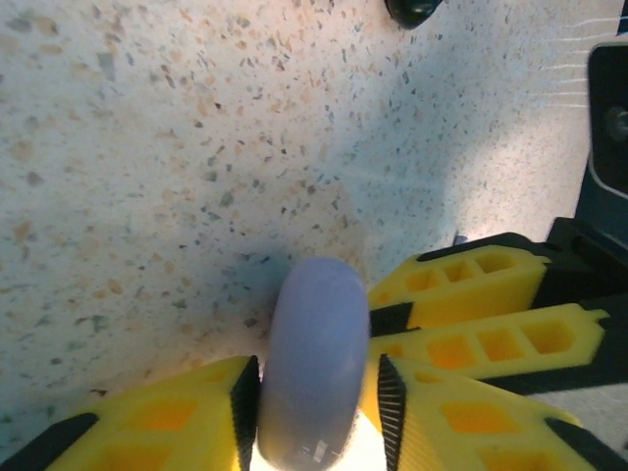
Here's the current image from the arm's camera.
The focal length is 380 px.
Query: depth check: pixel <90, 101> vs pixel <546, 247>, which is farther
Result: pixel <546, 247>
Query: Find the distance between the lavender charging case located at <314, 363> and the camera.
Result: 7.0cm
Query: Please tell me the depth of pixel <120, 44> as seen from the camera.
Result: 6.5cm
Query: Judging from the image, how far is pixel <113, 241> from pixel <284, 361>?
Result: 3.9cm
